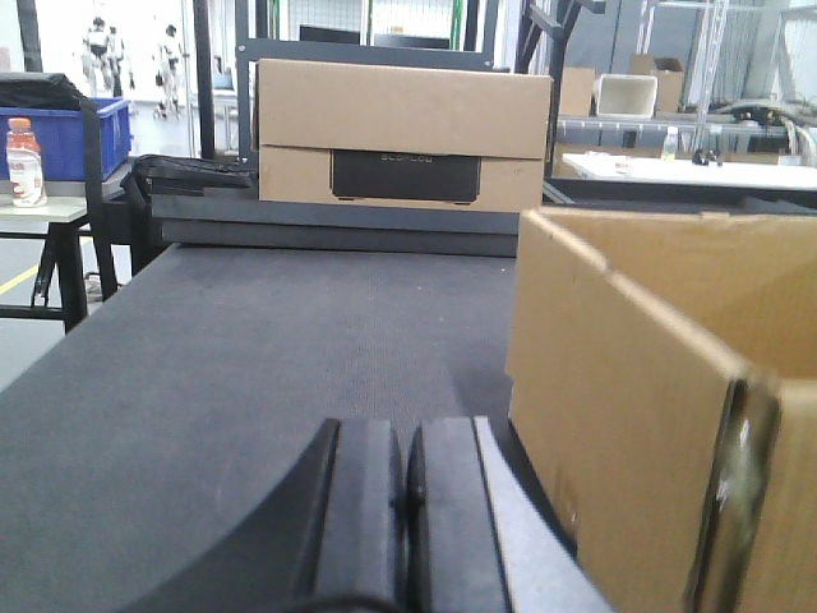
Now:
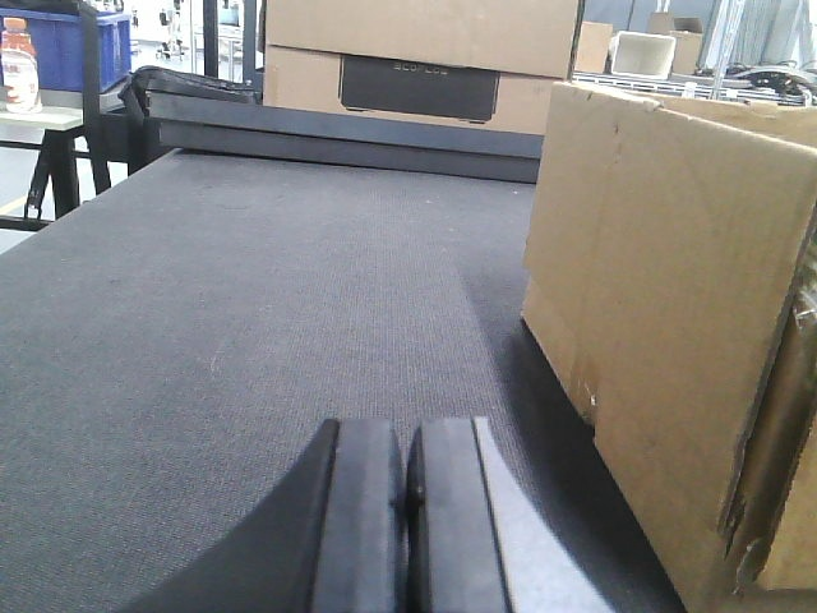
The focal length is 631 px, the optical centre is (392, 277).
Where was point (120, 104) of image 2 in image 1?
[122, 190]
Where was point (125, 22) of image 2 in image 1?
[124, 109]
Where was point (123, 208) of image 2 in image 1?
[130, 317]
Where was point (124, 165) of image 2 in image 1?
[127, 247]
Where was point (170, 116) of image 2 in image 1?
[171, 215]
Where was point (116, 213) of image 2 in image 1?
[124, 324]
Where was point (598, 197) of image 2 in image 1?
[563, 332]
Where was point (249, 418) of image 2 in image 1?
hidden
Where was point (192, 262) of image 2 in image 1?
[197, 377]
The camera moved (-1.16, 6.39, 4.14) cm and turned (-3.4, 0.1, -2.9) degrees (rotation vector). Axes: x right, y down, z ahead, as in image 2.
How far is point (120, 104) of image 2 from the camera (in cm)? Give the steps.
Match in image 1: (122, 190)
Lens distortion: small
Without the rotation = (122, 190) rotated by (3.4, -0.1, 2.9) degrees = (124, 138)
Disparity in y = 138 - 104 = 34 px
Pixels from centre = 138 - 277 = -139 px
Depth = (focal length * move down - pixels from centre * move ahead) / disparity = (631 * 6.39 - (-139) * 4.14) / 34 = (4032.09 - (-575.46)) / 34 = 4607.55 / 34 = 135.5 cm
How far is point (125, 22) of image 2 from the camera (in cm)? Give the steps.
Match in image 1: (124, 109)
Lens distortion: small
Without the rotation = (124, 109) rotated by (3.4, -0.1, 2.9) degrees = (128, 54)
Disparity in y = 54 - 22 = 32 px
Pixels from centre = 54 - 277 = -223 px
Depth = (focal length * move down - pixels from centre * move ahead) / disparity = (631 * 6.39 - (-223) * 4.14) / 32 = (4032.09 - (-923.22)) / 32 = 4955.31 / 32 = 154.9 cm
